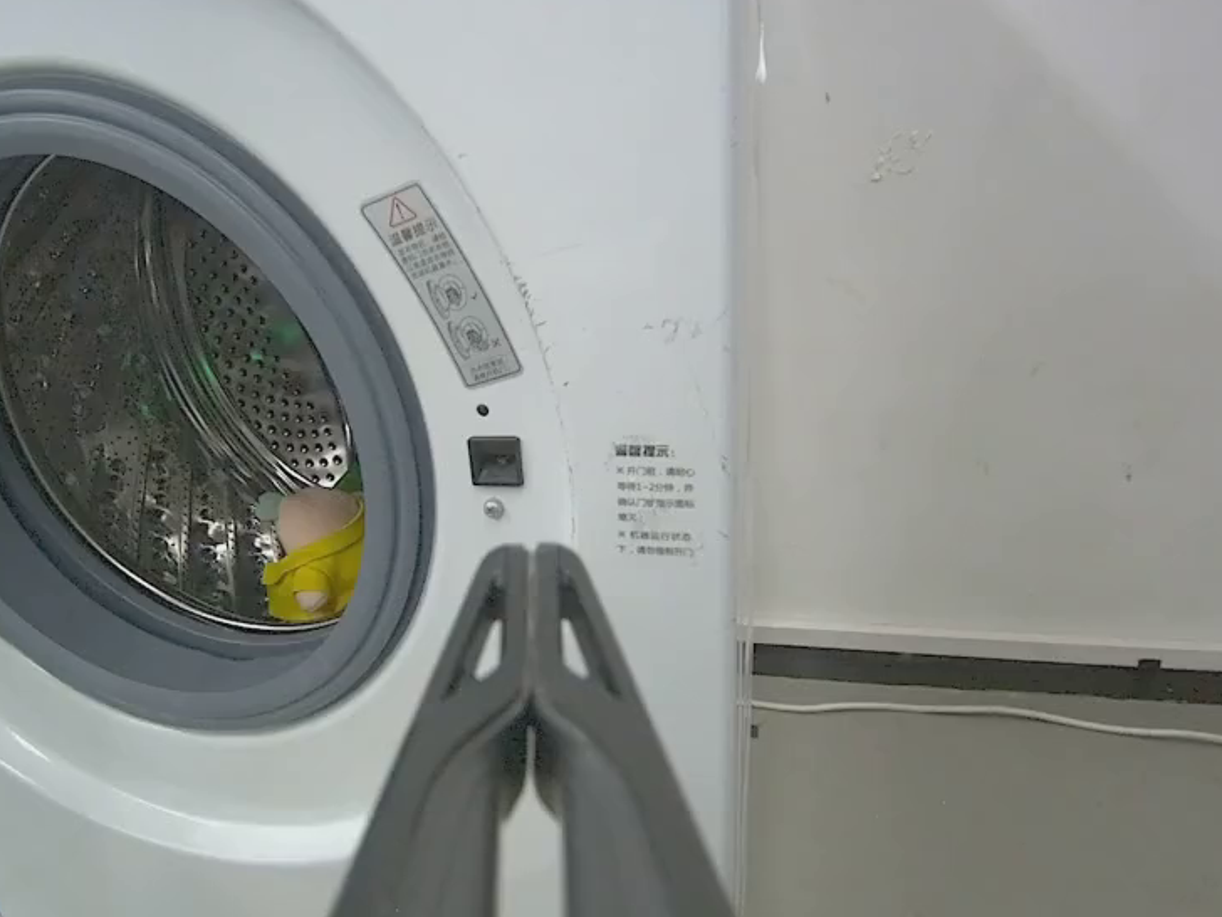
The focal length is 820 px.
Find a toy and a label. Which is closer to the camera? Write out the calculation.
Toy: pixel (309, 576), depth ~ 61.3 cm
Label: pixel (407, 220), depth ~ 31.3 cm
Comparison: 31.3 < 61.3
Answer: label
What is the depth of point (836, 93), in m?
0.686
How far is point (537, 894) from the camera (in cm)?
40.9
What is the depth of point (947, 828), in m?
0.733
